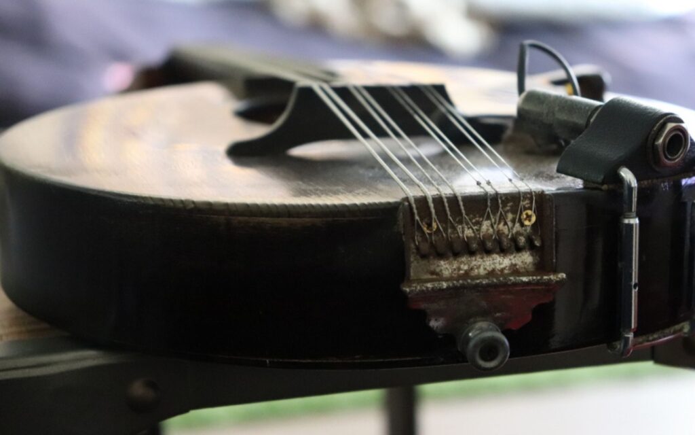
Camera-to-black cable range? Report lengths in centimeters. 41 centimeters
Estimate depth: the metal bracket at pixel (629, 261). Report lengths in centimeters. 34 centimeters
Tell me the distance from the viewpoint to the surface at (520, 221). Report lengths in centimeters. 33 centimeters
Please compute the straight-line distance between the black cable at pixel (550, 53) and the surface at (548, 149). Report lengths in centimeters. 4 centimeters
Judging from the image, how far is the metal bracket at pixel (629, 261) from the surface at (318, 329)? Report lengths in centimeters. 8 centimeters
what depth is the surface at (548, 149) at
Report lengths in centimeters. 38 centimeters
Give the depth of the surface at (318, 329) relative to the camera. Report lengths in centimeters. 34 centimeters
